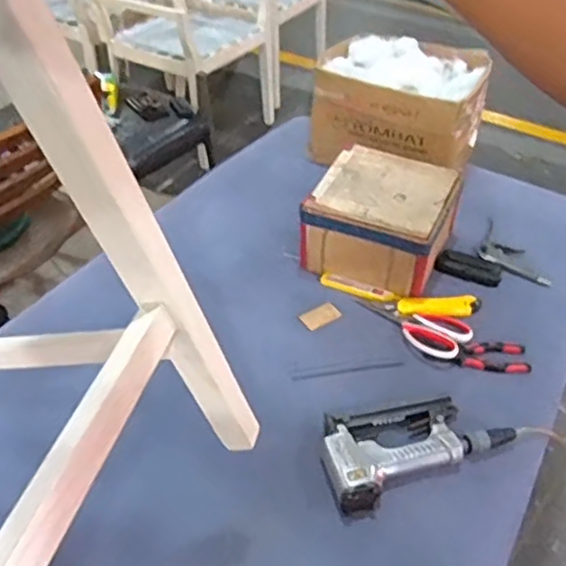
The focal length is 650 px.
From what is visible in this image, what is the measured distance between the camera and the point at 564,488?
1661mm

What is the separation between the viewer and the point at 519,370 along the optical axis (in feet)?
3.144

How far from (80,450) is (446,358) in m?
0.629

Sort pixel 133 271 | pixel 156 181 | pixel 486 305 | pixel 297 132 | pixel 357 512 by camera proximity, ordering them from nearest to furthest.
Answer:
pixel 133 271
pixel 357 512
pixel 486 305
pixel 297 132
pixel 156 181

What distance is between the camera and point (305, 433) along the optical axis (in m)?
0.842

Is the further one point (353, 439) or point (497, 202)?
point (497, 202)

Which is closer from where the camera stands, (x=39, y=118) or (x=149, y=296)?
(x=39, y=118)

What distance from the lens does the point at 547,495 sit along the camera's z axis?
1637 millimetres

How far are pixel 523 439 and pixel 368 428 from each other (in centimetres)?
22.2

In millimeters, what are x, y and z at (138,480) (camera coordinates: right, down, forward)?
(-172, 239, 797)

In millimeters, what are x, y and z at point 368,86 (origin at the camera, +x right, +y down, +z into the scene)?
(163, -367, 1232)

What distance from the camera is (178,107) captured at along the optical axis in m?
2.232

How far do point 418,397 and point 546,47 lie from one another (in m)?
0.692

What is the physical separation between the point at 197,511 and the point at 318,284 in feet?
1.459

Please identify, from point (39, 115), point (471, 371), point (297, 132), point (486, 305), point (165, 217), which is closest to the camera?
point (39, 115)

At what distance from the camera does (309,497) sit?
2.615ft

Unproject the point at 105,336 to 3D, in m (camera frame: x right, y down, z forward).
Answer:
(-0.169, 0.053, 0.645)

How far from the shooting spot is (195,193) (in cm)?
124.7

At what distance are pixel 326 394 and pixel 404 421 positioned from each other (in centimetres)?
11.1

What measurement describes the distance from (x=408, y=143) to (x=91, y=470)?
3.147 ft

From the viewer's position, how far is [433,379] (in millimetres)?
922

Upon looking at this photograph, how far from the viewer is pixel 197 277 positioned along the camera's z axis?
3.705 ft
